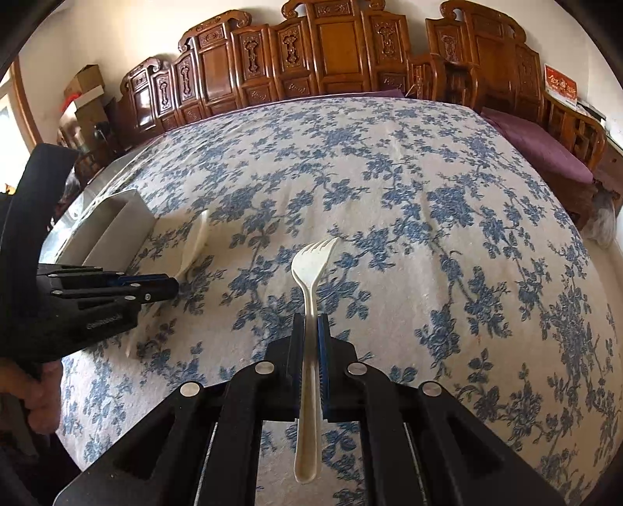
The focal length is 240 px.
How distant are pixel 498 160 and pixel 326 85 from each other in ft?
3.410

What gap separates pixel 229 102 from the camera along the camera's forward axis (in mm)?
1101

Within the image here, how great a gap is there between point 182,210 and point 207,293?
0.155 m

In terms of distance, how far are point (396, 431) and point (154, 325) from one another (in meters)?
0.199

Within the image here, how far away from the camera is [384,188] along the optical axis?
23.1 centimetres

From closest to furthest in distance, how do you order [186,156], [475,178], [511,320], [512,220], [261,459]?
1. [261,459]
2. [511,320]
3. [512,220]
4. [475,178]
5. [186,156]

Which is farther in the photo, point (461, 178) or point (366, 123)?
point (366, 123)

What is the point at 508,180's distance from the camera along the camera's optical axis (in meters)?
0.217

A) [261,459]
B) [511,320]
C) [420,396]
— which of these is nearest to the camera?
[420,396]

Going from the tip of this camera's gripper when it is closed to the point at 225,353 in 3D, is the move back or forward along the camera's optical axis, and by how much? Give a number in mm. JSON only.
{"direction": "forward", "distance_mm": 18}

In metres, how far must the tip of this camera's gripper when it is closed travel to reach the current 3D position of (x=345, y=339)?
0.027

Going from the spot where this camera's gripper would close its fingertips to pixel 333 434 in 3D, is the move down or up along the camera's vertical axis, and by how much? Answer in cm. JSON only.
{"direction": "down", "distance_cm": 5.8}

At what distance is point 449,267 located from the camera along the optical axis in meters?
0.161

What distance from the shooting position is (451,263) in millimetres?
162

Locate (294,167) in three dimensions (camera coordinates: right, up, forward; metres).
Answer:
(-0.020, 0.120, 0.286)

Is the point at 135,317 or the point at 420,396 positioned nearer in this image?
the point at 420,396

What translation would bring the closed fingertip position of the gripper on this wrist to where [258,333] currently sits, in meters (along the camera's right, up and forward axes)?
(-0.036, -0.011, 0.025)

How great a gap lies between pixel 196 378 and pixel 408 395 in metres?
0.136

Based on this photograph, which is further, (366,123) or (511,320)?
(366,123)

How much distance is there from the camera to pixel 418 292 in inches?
6.03

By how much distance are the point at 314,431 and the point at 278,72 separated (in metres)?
1.382

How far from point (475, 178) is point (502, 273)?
142mm

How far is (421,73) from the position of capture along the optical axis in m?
0.586

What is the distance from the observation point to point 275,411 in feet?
0.218

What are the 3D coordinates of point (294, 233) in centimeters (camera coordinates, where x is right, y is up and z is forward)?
(-1.3, 2.6, 20.8)

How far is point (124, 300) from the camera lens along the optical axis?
10.6 cm

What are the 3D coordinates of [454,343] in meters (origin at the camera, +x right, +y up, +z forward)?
(0.091, -0.051, 0.126)
